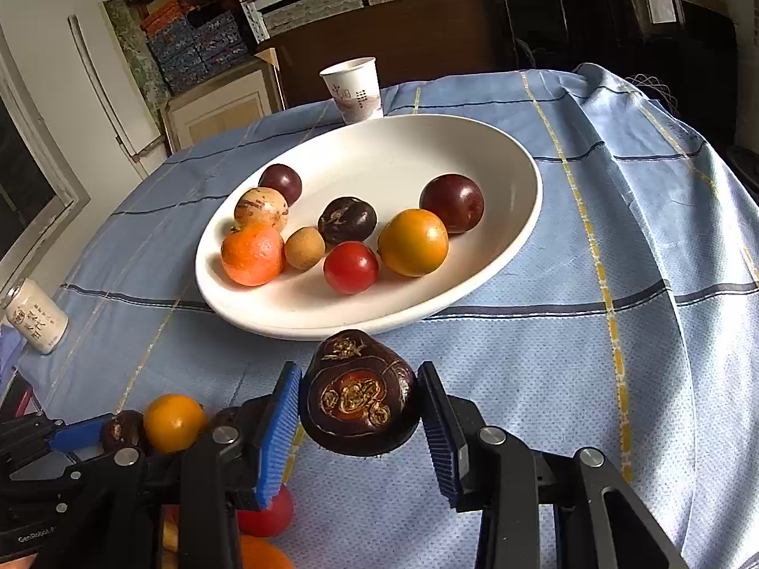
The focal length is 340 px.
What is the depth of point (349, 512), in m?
0.128
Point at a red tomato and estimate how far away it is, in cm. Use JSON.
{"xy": [350, 267], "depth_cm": 18.7}
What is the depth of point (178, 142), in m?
1.340
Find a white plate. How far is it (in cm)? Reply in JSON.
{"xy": [381, 162], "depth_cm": 31.0}
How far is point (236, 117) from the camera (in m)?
1.221
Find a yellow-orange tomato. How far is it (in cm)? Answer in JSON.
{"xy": [251, 252], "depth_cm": 21.2}
